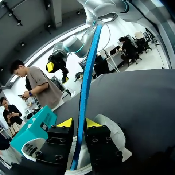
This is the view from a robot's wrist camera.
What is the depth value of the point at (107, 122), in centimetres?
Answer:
10.5 cm or so.
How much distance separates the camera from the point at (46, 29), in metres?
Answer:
Estimated at 2.171 m.
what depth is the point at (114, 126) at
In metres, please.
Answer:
0.108 m.
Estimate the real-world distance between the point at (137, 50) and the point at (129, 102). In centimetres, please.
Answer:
Approximately 364.8 cm.
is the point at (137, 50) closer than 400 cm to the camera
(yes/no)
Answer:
Yes
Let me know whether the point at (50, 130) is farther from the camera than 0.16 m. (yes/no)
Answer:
No
